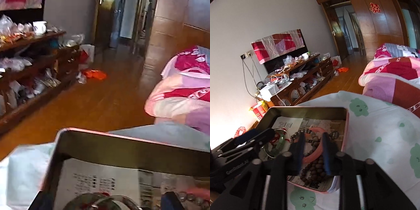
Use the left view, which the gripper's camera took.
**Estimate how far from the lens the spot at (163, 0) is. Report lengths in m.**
Seen from the camera, the spot at (163, 0) lies at a depth of 2.531 m.

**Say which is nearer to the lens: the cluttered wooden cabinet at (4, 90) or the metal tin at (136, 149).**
Comparing how far the cluttered wooden cabinet at (4, 90) and the metal tin at (136, 149) are from the camera, the nearer is the metal tin.

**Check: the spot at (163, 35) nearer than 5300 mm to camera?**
yes

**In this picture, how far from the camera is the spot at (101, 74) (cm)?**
The spot at (101, 74) sits 227.0 cm from the camera.

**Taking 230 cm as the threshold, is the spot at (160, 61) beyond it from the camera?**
yes

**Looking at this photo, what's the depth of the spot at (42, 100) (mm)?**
Along the camera's viewing axis, the spot at (42, 100) is 1516 mm out.

